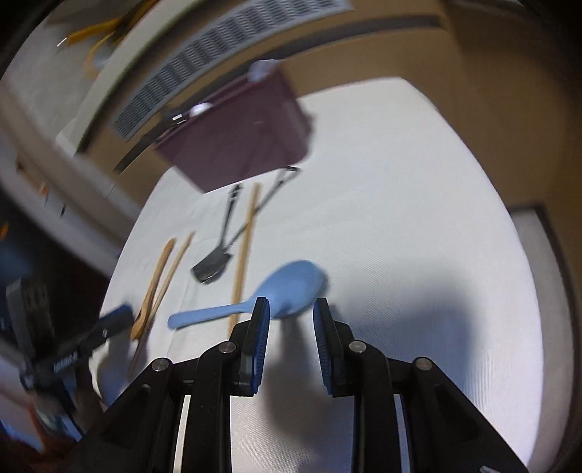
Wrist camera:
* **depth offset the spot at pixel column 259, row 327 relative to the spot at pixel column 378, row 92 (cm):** -17
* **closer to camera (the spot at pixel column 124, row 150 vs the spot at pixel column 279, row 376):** spot at pixel column 279, row 376
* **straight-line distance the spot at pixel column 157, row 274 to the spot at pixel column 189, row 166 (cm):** 15
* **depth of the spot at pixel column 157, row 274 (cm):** 25
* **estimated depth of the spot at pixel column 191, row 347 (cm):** 17
